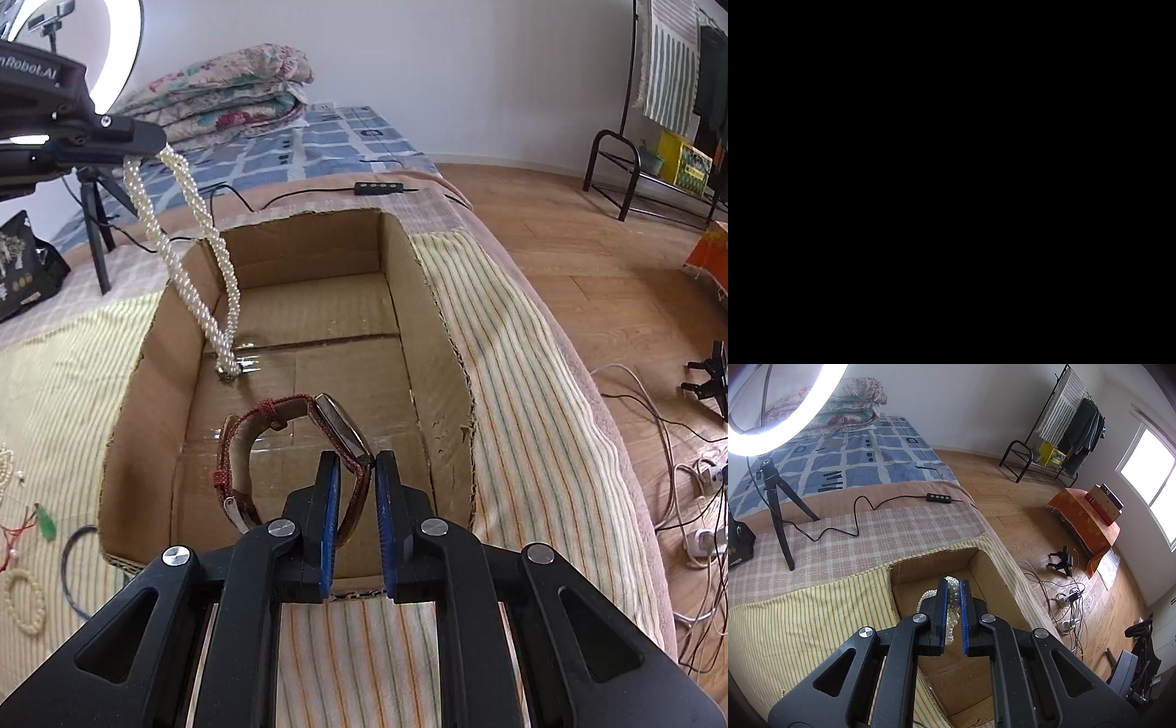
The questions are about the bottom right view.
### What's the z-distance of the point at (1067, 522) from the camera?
around 127.2 cm

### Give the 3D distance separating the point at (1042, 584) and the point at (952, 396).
around 156.3 cm

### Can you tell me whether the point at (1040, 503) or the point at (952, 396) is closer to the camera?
the point at (952, 396)

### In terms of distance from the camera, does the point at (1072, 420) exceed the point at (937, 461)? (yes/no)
yes

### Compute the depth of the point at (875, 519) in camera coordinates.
around 34.2 cm

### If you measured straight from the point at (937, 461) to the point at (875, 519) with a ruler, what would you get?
around 41.8 cm

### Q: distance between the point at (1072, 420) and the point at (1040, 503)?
around 114.2 cm

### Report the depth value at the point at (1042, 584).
around 81.8 cm

